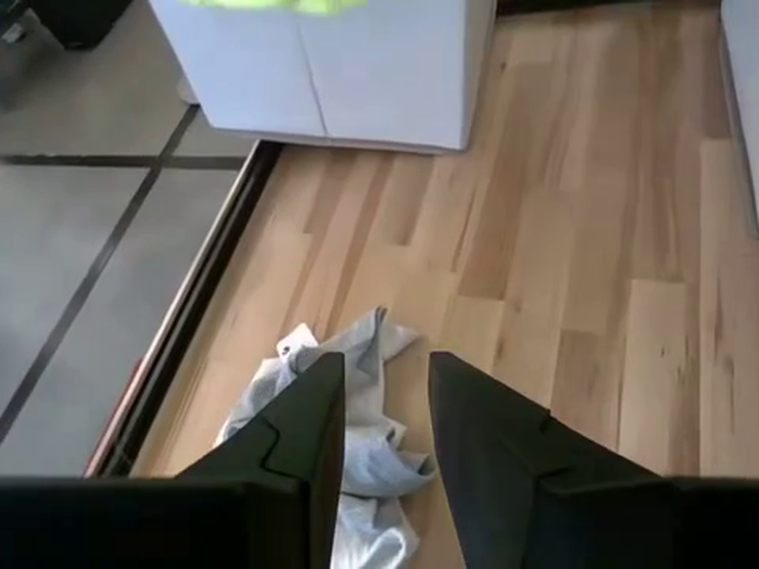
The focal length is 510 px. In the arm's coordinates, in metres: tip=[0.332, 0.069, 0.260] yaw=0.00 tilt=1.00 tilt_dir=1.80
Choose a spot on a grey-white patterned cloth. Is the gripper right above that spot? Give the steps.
Grey-white patterned cloth: at (385, 473)
Where the gripper would land: (507, 556)
Gap right in the picture ≈ -0.069 m
Gap up in the picture ≈ 0.050 m
Picture right, in the arm's axes = (cos(yaw), sin(yaw)) = (cos(0.00), sin(0.00)) = (1.000, 0.000)
Picture up, in the arm's axes = (-sin(yaw), cos(yaw)) = (0.000, 1.000)
Move = gap right × picture right + gap up × picture up = -0.069 × (1.000, 0.000) + 0.050 × (0.000, 1.000) = (-0.069, 0.050) m
New position = tip + move = (0.332, 0.069) + (-0.069, 0.050) = (0.263, 0.119) m
Length of the move = √((-0.069)² + 0.050²) = 0.085 m
Lined up (within 0.02 m)? 0.085 ≥ 0.02, so no
